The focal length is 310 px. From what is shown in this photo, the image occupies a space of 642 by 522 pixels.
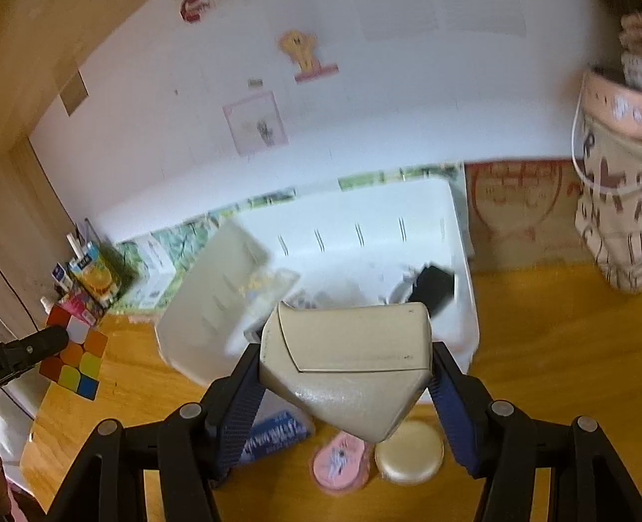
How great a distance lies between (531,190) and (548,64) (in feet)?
0.540

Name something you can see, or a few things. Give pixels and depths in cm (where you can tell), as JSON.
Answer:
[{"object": "beige angular box", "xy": [348, 365], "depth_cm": 9.4}, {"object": "pink round case", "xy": [341, 462], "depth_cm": 20.1}, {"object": "blue-labelled clear box", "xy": [273, 435]}, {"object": "gold round case", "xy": [410, 452], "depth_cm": 19.1}]

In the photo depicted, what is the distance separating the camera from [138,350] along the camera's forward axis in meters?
0.417

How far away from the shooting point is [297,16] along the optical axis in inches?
9.82

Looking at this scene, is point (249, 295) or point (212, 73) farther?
point (249, 295)

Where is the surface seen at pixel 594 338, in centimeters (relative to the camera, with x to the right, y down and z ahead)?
(26.0, 7.4, 20.1)

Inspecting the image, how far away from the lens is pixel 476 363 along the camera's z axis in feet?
0.795

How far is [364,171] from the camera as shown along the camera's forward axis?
0.358 metres

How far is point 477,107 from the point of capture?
273 mm

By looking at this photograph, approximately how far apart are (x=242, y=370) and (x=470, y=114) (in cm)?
32.9

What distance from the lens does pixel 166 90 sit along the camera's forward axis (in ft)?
1.075

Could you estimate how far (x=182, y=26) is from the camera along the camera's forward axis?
26.6cm

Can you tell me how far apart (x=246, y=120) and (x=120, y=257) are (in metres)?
0.456

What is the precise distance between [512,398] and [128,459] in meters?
0.264

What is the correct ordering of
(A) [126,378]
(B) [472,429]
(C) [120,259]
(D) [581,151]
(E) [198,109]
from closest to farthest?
(B) [472,429]
(D) [581,151]
(E) [198,109]
(A) [126,378]
(C) [120,259]

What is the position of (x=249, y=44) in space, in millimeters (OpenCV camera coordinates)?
(-86, -242, 278)

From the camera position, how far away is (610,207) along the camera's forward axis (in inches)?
8.01

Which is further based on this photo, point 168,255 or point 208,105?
point 168,255
